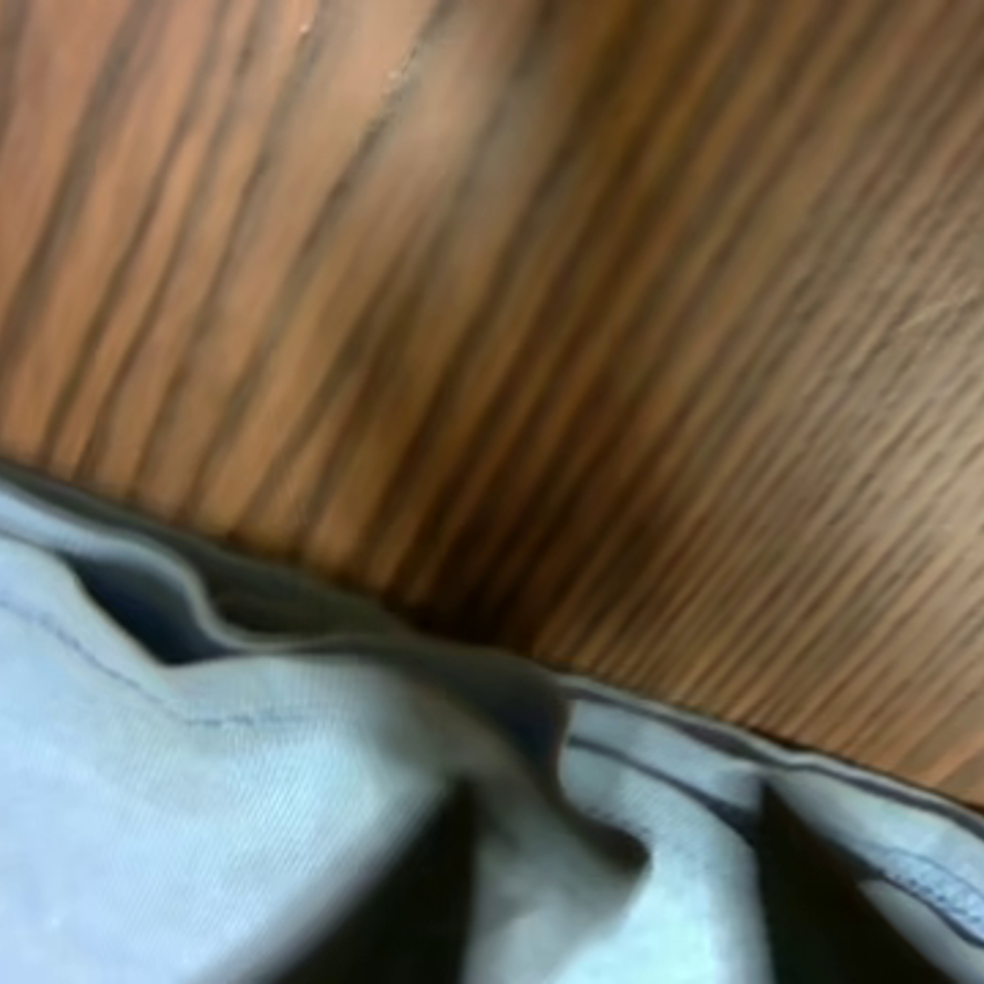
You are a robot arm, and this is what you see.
[request] On which side, left or right, of the fingers is the grey garment at column 113, row 742?
[reply] left
[request] Tell me whether the jaws would still fall short of the grey garment at column 113, row 742 once pushed 1.2 inches along their axis.
[reply] no
